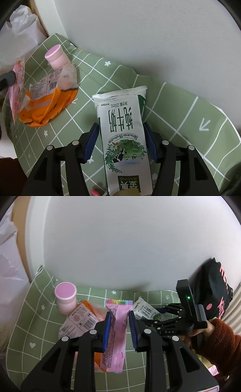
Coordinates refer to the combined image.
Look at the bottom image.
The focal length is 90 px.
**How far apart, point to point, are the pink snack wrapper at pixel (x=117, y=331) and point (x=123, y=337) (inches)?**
Straight line: 0.4 in.

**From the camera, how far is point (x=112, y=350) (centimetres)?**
That's 10.2 cm.

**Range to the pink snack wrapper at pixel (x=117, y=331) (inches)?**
Close to 4.3 in.

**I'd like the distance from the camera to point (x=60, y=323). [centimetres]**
Roughly 17.3 cm.

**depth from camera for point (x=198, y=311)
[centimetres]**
Point (x=198, y=311) sits about 14.5 cm away.

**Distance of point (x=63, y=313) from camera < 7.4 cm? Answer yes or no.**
no

